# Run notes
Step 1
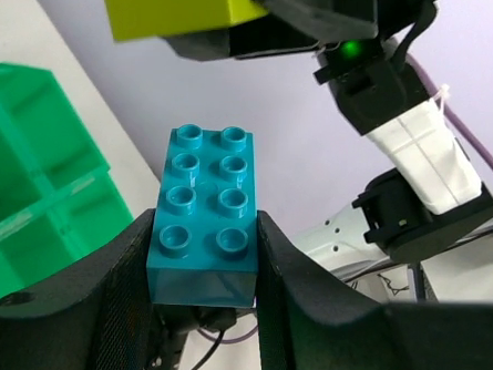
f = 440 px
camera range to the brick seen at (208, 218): 133 millimetres
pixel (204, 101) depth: 783 millimetres
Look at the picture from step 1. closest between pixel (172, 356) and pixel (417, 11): pixel (417, 11)
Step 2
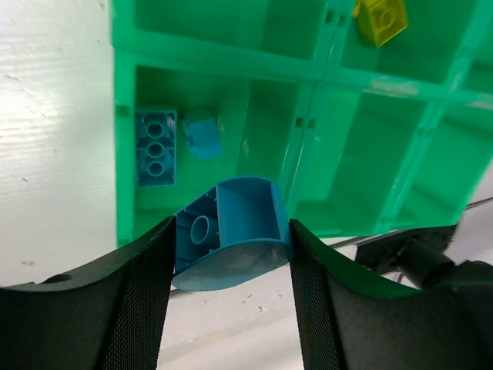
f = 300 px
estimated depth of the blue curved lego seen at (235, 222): 124 millimetres
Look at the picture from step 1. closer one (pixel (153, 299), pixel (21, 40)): pixel (153, 299)
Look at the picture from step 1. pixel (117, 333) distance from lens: 85 millimetres
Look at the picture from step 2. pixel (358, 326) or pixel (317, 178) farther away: pixel (317, 178)
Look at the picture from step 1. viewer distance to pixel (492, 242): 938 millimetres
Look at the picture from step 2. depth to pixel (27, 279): 275 millimetres
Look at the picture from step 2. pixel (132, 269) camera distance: 86 millimetres
